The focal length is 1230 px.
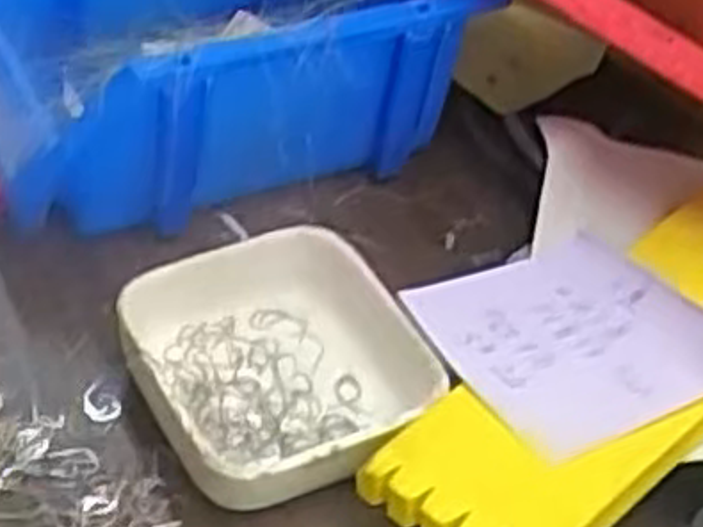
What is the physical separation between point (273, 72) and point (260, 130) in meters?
0.028

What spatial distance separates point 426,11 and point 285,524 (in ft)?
0.548

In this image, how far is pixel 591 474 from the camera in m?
0.339

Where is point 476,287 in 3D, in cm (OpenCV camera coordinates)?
(3.8, 0.7, 39.8)

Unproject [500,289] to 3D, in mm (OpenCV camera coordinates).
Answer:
(46, 8, 400)

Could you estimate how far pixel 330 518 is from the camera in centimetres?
36.8

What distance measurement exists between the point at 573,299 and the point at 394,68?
9.7 centimetres

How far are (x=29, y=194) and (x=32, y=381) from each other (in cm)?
6.6

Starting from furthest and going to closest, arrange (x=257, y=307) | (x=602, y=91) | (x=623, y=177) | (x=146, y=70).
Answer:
(x=602, y=91)
(x=623, y=177)
(x=257, y=307)
(x=146, y=70)

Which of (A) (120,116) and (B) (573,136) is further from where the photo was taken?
(B) (573,136)

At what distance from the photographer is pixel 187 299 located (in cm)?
39.2

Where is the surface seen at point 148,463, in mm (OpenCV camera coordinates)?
(-61, 61, 372)

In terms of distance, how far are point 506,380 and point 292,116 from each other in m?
0.115

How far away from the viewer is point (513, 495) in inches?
13.06

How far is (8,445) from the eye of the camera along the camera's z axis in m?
0.369

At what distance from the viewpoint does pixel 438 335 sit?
0.379 m

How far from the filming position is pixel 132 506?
0.358 metres

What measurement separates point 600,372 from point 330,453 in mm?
84

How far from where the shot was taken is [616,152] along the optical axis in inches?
17.91

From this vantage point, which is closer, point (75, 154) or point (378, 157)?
point (75, 154)

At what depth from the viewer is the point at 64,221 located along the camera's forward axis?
420 millimetres

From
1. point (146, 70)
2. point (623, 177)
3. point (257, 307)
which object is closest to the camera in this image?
point (146, 70)
